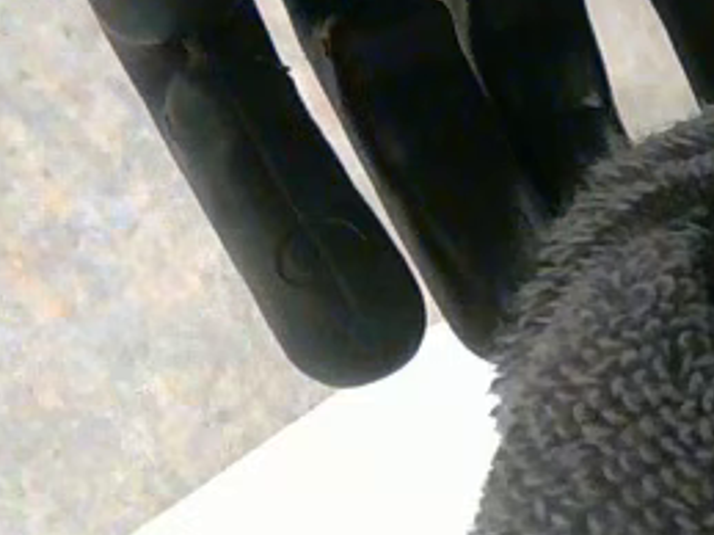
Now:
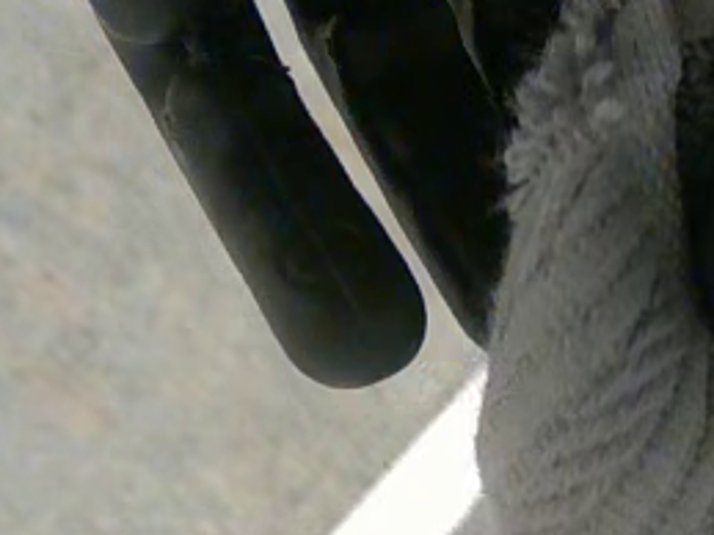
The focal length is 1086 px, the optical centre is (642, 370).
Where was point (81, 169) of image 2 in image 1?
[97, 85]
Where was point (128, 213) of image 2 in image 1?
[131, 133]
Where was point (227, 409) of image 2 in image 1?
[180, 325]
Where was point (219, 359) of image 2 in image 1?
[183, 280]
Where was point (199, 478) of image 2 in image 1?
[142, 380]
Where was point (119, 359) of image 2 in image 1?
[94, 260]
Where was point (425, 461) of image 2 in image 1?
[346, 413]
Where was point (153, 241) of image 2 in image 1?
[147, 162]
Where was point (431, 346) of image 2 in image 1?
hidden
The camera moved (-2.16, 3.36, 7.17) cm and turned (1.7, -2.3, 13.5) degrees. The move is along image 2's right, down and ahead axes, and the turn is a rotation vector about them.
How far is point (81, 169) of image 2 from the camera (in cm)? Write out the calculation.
In image 1: (97, 85)
Lens distortion: small
With the camera's turn undone = (97, 85) rotated by (-1.7, 2.3, -13.5) degrees = (107, 250)
Shift in y = 250 - 169 = 81 px
Pixels from centre = 250 - 370 = -120 px
Depth = (focal length * move down - pixels from centre * move ahead) / shift = (1086 * 3.36 - (-120) * 7.17) / 81 = (3648.96 - (-860.4)) / 81 = 4509.36 / 81 = 55.7 cm
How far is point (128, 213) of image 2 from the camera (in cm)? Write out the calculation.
In image 1: (131, 133)
Lens distortion: small
With the camera's turn undone = (131, 133) rotated by (-1.7, 2.3, -13.5) degrees = (149, 288)
Shift in y = 288 - 213 = 75 px
Pixels from centre = 288 - 370 = -82 px
Depth = (focal length * move down - pixels from centre * move ahead) / shift = (1086 * 3.36 - (-82) * 7.17) / 75 = (3648.96 - (-587.94)) / 75 = 4236.9 / 75 = 56.5 cm
